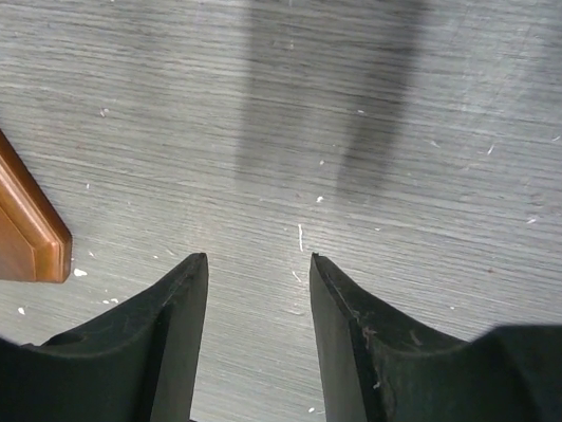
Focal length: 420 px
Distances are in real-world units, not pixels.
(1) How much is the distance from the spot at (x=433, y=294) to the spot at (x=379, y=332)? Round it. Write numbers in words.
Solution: Twelve centimetres.
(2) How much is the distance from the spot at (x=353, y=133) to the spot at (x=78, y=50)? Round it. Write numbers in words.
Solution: Ten centimetres.
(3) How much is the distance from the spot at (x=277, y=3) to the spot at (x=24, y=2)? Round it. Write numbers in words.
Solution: Nine centimetres.
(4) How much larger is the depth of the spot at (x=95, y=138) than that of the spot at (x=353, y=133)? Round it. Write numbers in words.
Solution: Three centimetres.
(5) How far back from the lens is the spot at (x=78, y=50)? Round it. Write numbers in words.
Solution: Fifteen centimetres.
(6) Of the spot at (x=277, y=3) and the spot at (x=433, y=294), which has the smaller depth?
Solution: The spot at (x=277, y=3).
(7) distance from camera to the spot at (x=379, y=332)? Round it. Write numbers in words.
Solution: Eight centimetres.
